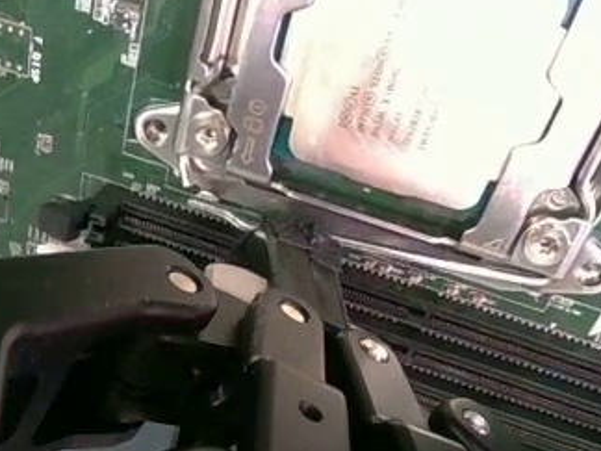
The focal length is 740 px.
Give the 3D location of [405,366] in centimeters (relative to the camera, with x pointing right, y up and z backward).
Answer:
(2.4, -3.2, -16.9)

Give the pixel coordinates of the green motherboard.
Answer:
(0,28)

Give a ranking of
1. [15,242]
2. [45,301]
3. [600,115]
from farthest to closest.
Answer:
[15,242], [600,115], [45,301]

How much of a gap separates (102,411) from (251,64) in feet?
0.234

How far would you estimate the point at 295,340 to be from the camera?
0.364 feet

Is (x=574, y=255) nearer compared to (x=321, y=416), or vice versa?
(x=321, y=416)

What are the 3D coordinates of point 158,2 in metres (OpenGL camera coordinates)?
(-0.028, 0.043, -0.146)

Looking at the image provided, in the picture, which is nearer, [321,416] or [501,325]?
[321,416]

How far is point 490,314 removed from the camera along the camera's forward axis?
0.161 metres

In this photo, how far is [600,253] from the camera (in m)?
0.150

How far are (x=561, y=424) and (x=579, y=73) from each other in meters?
0.080

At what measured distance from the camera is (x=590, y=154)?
0.137 m

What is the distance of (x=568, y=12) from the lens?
0.129m

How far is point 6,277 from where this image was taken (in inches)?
3.46

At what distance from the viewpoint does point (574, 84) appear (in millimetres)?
132

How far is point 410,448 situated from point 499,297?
0.070 meters

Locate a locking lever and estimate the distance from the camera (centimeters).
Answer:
(462,262), 15.5 centimeters

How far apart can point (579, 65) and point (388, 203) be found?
0.042m

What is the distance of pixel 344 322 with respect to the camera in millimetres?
133
